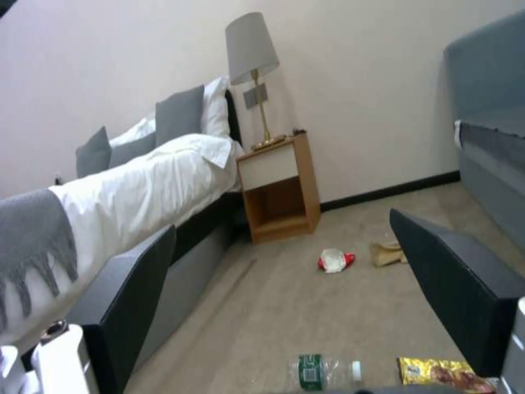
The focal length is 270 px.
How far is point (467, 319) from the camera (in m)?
0.085
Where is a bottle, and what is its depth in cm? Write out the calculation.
Position in the image: (314, 372)
Opposite edges: (289, 372), (361, 372)
Size in the image = 361 − 289 = 72 px
True size ≈ 18.6 cm
Distance = focal length × true size ÷ size in the image = 270 × 18.6 ÷ 72 = 69.8 cm
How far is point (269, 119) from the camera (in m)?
1.898
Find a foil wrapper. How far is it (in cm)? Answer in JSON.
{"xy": [416, 371], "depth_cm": 59.2}
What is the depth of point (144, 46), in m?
2.146
